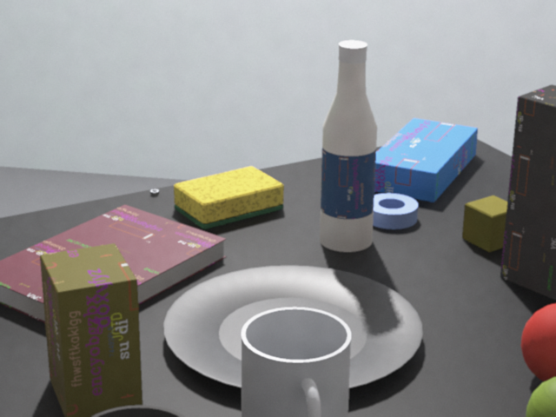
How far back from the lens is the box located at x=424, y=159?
146 centimetres.
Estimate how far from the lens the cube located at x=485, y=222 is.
129 centimetres.
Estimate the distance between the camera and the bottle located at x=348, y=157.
125 centimetres.
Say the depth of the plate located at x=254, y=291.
119 centimetres.
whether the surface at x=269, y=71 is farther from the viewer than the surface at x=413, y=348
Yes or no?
Yes.
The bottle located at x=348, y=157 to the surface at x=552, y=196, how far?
22 centimetres.
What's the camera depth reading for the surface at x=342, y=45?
123 centimetres.
